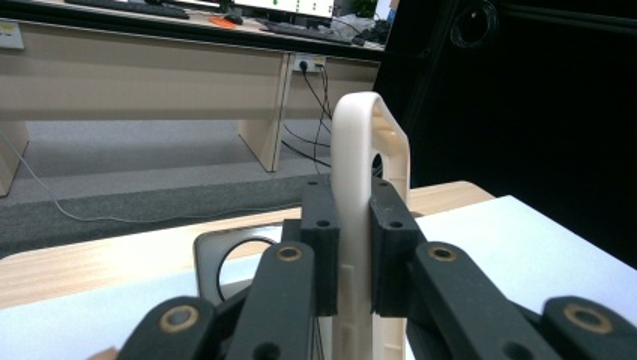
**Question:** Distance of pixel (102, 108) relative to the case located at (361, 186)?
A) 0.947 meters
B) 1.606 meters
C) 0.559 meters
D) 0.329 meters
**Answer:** B)

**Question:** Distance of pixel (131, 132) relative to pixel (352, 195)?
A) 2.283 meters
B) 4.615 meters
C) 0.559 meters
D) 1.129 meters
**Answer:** A)

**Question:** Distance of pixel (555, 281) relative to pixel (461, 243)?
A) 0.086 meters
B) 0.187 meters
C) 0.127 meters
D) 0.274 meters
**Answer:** C)

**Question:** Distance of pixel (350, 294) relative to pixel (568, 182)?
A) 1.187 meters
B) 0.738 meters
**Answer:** A)

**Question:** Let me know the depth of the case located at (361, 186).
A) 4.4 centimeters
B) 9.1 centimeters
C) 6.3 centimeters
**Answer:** B)

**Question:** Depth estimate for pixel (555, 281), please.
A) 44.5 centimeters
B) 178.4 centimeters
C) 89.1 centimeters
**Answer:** A)

